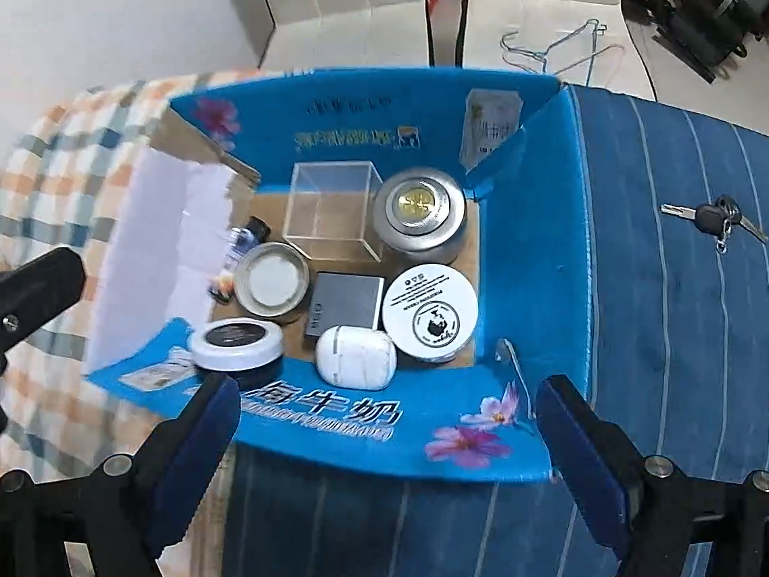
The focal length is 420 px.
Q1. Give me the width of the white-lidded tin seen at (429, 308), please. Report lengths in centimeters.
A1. 6.6 cm.

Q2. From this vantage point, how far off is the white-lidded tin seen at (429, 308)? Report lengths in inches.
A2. 11.1 in.

